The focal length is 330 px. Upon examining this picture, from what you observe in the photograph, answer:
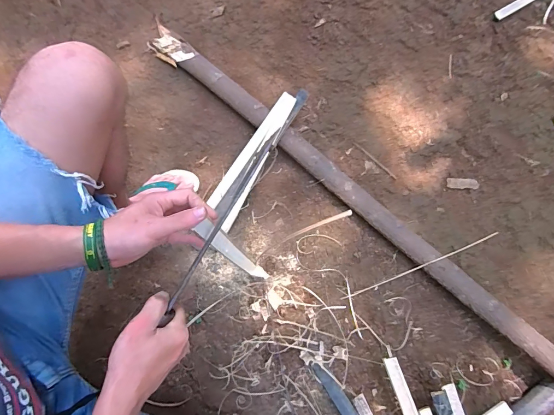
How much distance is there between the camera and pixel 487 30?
1050 mm

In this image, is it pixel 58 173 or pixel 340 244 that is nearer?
pixel 58 173

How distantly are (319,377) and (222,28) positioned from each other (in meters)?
1.020

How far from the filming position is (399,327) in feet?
2.569

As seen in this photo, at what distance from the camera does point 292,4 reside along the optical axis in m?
1.078

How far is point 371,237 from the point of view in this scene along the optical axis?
0.845 meters

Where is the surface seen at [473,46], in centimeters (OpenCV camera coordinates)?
(61.6, -50.5, 104.0)

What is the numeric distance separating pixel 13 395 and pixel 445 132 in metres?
1.029

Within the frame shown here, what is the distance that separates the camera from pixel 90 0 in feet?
3.412

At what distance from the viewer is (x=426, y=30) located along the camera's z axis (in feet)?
3.458

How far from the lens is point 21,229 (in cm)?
34.5

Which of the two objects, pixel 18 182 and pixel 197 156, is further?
pixel 197 156

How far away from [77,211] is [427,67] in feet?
3.355

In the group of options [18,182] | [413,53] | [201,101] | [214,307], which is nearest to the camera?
[18,182]

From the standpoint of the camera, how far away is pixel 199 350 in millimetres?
720

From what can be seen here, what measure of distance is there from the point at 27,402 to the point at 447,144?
1005mm

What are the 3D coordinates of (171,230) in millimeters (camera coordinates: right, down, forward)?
(-120, 26, 378)

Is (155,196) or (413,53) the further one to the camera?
(413,53)

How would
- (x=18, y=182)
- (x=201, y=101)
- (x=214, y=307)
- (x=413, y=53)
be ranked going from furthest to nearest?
1. (x=413, y=53)
2. (x=201, y=101)
3. (x=214, y=307)
4. (x=18, y=182)

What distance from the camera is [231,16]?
1.056 meters

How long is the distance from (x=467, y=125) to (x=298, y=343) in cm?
75.5

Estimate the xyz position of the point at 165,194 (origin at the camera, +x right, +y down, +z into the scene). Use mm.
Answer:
(-136, -16, 405)

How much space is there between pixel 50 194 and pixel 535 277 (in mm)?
1032
